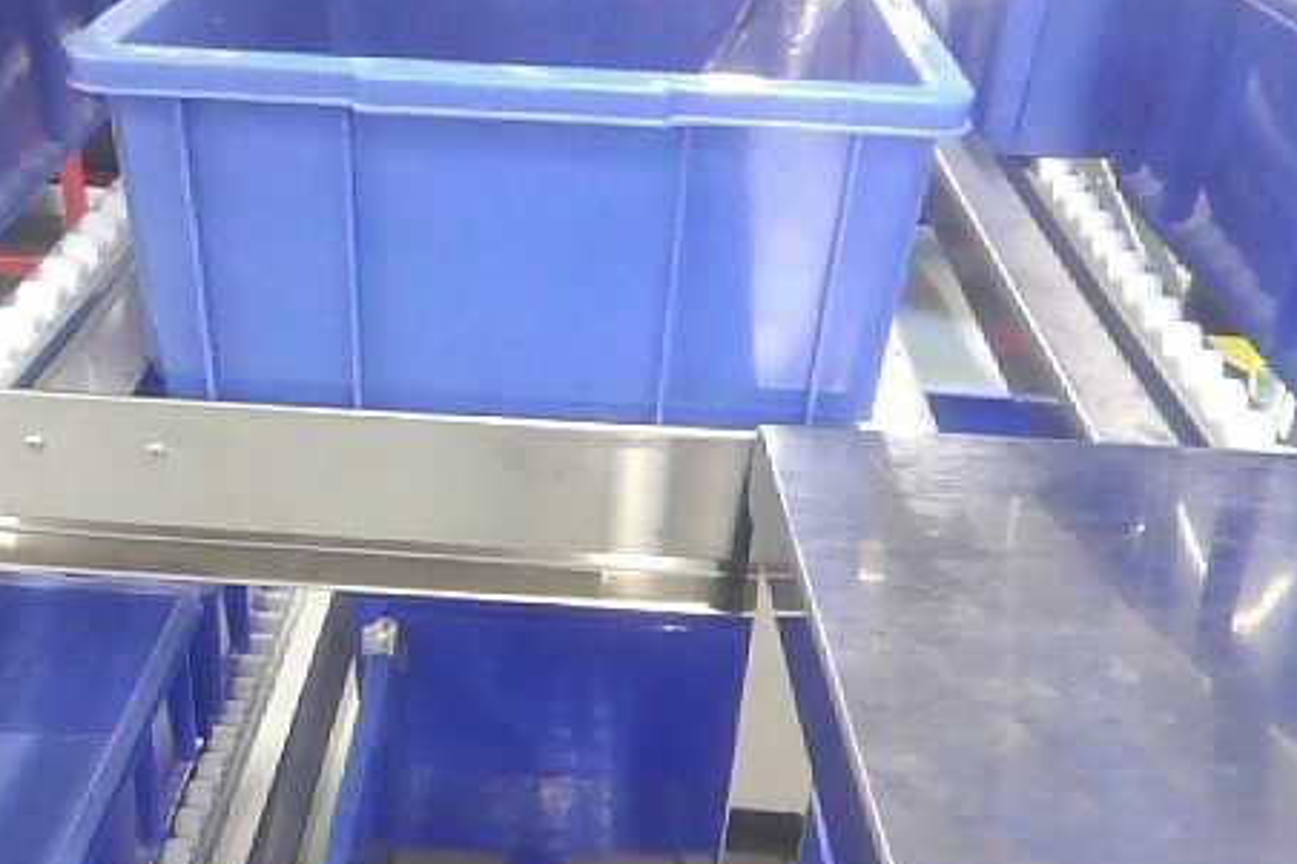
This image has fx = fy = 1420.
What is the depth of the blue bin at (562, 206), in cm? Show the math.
Real size ≈ 31.2 cm
Endpoints: (133, 206), (919, 206)
Apparent size = 919 − 133 = 786 px
Depth = focal length × real size / apparent size = 1420 × 31.2 / 786 = 56.4 cm
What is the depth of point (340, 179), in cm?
56.0
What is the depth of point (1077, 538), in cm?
50.4
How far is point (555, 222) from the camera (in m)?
0.565
